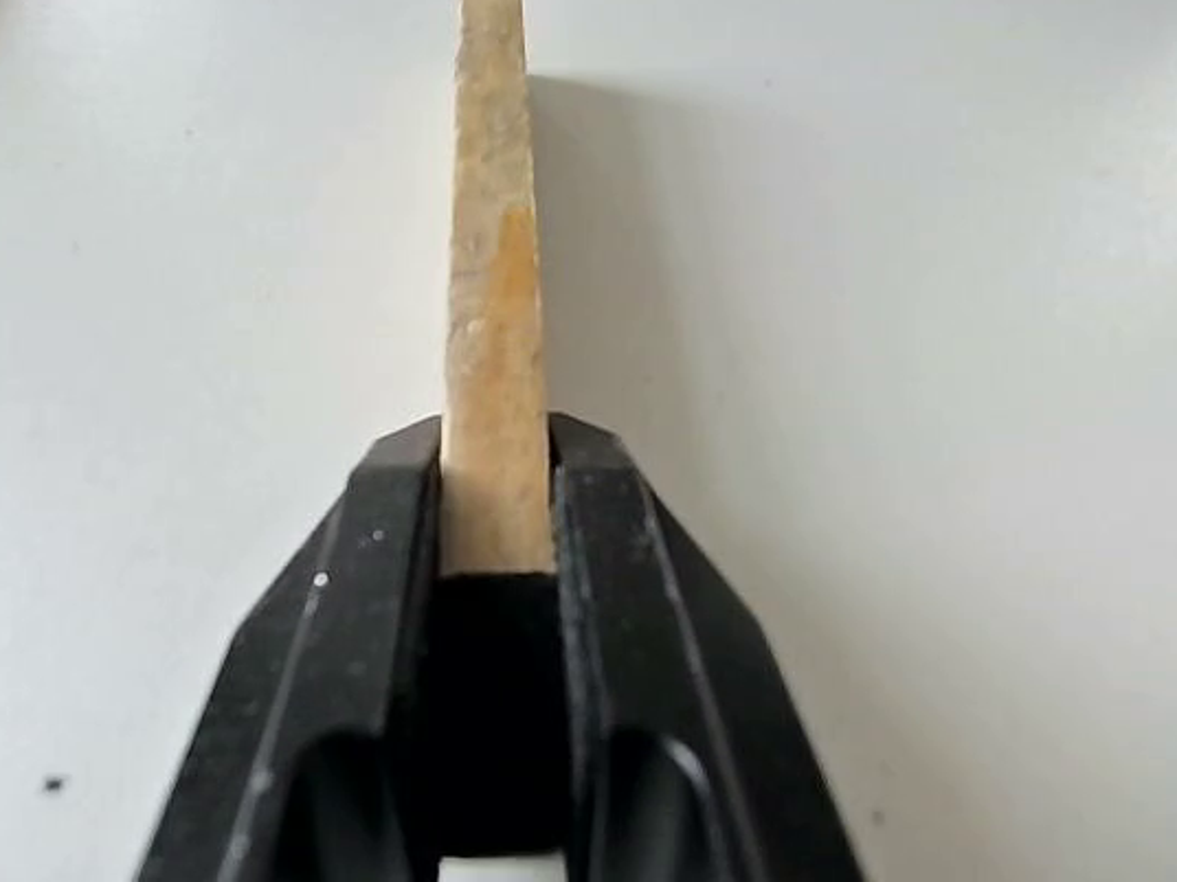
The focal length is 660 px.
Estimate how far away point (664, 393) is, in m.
0.117
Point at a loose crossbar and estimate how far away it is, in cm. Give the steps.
Location: (492, 205)
Edge pixels: (451, 257), (539, 257)
Size in the image = 539 - 451 = 88 px
True size ≈ 1.3 cm
Depth = focal length × true size / size in the image = 660 × 1.3 / 88 = 9.8 cm
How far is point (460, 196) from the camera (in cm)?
10.6
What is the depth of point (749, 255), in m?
0.136
